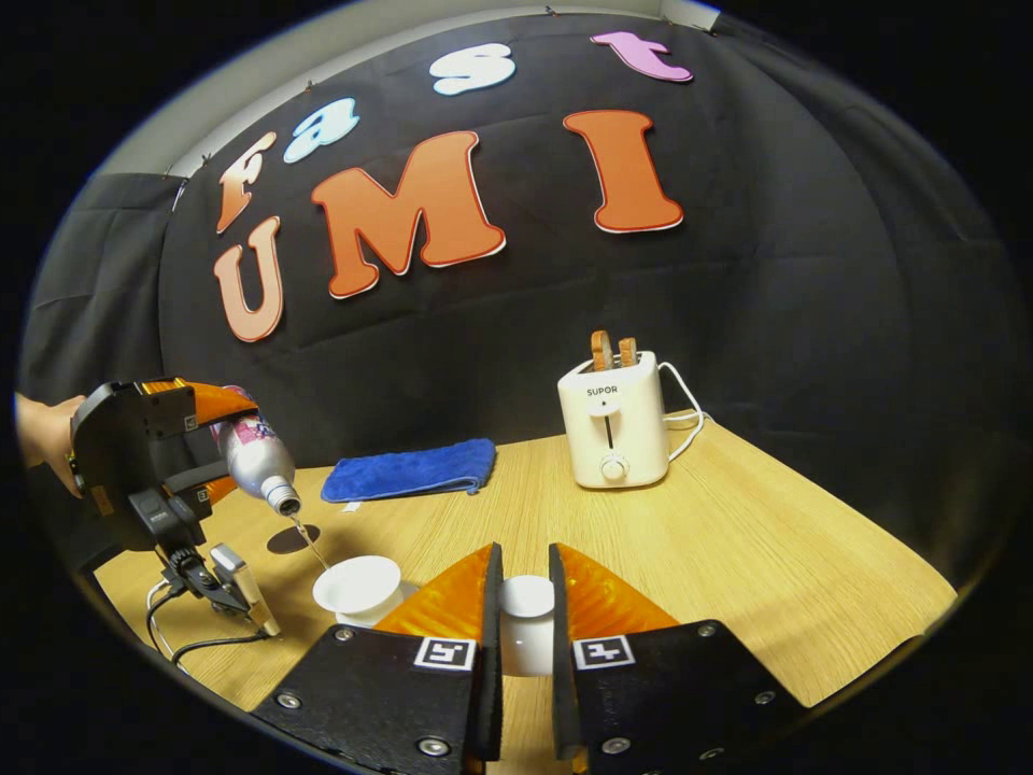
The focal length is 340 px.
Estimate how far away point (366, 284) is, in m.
0.60
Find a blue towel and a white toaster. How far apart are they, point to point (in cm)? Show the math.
Blue towel: pixel (448, 469), depth ~ 55.8 cm
White toaster: pixel (610, 399), depth ~ 38.0 cm
Offset in the image plane ~ 26.1 cm
Depth offset = 55.8 - 38.0 = 17.8 cm
Total distance = sqrt(offset in the image plane**2 + depth offset**2) = sqrt(26.1**2 + 17.8**2) = 31.6 cm
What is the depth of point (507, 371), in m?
0.64
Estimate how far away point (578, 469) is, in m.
0.43
